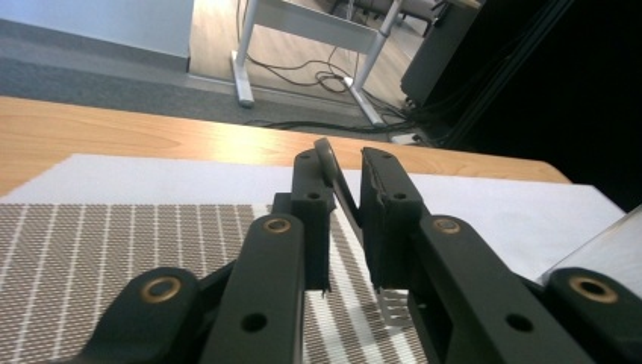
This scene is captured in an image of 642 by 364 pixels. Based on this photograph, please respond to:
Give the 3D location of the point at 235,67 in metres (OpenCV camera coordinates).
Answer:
(-0.447, -0.598, 1.722)

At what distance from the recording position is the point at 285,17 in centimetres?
167.1

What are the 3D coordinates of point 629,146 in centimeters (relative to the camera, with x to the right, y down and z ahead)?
(106.3, -12.0, 112.2)

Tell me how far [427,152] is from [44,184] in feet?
1.355

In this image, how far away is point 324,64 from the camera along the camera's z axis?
2282 millimetres

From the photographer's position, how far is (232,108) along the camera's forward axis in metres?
1.507

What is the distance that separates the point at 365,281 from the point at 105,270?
0.514 feet

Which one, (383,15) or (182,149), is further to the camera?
(383,15)

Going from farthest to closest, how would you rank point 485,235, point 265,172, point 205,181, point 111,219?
point 485,235 → point 265,172 → point 205,181 → point 111,219

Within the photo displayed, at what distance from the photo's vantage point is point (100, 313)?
155 millimetres

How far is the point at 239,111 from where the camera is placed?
1.508 meters

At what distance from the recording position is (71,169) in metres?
0.206

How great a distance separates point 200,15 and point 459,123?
174.6cm

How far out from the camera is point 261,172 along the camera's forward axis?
0.269m

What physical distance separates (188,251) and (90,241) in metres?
0.051

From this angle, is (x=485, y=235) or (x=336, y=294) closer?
(x=336, y=294)

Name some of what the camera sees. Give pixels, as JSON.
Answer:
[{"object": "fork handle", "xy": [341, 190]}]

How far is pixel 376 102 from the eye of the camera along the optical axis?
7.021 ft
